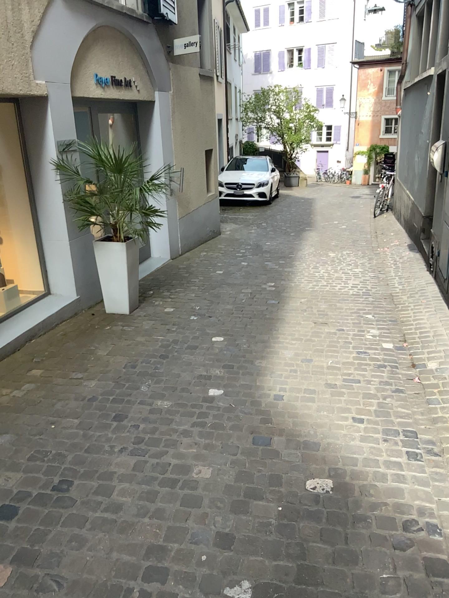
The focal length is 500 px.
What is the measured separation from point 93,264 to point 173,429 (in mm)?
2651

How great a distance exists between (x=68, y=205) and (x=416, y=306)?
3339 mm

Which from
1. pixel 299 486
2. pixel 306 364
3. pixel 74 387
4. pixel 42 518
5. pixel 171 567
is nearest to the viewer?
pixel 171 567

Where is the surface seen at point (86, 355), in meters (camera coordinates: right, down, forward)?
(-1.03, 0.47, 3.73)

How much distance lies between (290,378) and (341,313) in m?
1.43

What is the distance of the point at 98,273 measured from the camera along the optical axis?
458 cm

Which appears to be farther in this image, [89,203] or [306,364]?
[89,203]

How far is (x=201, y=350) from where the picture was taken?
12.5 ft

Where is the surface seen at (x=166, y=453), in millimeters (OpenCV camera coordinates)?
(-293, 820, 2541)

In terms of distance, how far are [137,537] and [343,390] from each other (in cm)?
166

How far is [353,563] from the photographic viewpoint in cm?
187

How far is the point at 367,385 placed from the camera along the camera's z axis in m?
3.23

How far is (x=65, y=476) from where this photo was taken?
92.7 inches

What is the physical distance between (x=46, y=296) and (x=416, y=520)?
367 cm

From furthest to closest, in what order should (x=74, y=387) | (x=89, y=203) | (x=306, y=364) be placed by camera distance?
1. (x=89, y=203)
2. (x=306, y=364)
3. (x=74, y=387)

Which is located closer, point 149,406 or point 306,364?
point 149,406

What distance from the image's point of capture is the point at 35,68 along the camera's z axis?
3.94m

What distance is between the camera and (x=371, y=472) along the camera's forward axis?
7.82ft

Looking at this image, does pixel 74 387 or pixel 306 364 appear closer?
pixel 74 387

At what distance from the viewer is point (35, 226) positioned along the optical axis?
4.57 m

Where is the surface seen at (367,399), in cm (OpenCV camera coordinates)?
(88, 66, 306)

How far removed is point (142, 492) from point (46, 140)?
316 cm

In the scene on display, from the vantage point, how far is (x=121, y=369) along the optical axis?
11.5ft
